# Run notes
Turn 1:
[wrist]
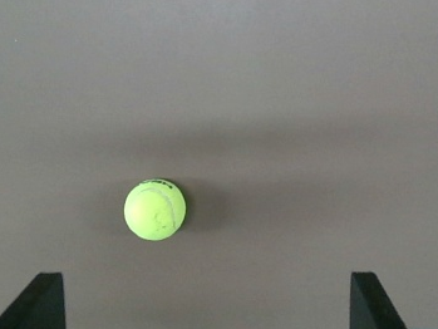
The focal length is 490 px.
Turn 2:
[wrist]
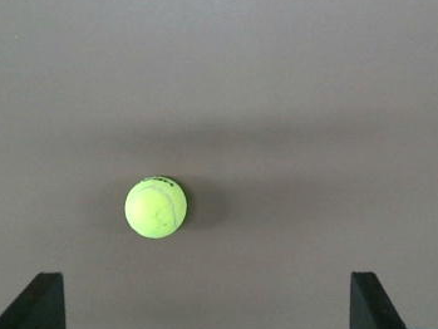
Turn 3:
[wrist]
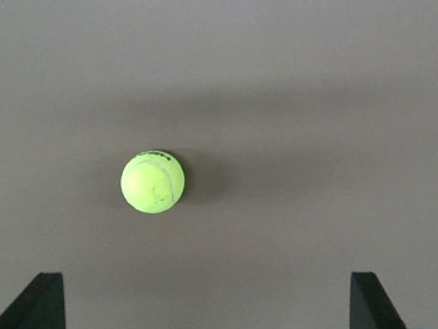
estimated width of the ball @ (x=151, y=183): 7 centimetres.
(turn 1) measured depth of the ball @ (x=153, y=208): 50 centimetres.
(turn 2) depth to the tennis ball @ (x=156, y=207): 50 centimetres.
